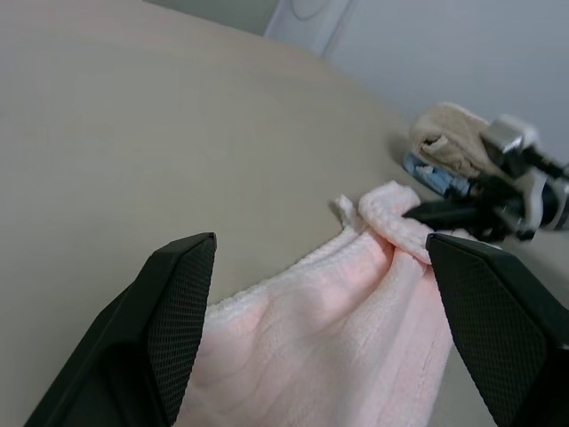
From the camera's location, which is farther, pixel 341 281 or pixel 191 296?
pixel 341 281

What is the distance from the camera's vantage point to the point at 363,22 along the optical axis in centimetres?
86.6

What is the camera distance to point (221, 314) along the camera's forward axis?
16.8 cm

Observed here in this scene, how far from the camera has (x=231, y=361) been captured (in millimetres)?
154

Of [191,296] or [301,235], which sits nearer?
[191,296]

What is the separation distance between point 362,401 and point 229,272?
0.09 metres

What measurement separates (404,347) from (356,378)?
39 mm

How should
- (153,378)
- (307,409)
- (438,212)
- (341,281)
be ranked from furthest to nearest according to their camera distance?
(438,212), (341,281), (307,409), (153,378)

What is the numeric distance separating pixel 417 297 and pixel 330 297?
65mm

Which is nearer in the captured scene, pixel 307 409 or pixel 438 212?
pixel 307 409

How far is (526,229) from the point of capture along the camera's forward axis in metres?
0.28

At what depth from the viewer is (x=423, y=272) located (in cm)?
24.8

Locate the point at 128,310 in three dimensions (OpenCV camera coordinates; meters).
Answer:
(-0.028, 0.017, 0.062)

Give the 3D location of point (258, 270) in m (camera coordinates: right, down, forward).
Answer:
(-0.016, 0.032, 0.209)

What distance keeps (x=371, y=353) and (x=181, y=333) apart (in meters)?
0.13

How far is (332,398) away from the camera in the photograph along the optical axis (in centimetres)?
15.7

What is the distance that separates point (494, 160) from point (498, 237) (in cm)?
7.4

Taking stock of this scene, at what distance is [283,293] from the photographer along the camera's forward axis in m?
0.19

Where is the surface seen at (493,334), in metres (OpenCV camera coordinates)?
(0.043, 0.024, 0.071)

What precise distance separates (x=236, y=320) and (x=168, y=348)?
0.10 metres

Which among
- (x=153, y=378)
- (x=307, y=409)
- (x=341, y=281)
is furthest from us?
(x=341, y=281)

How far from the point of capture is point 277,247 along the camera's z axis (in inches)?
9.20

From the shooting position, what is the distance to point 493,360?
0.231ft
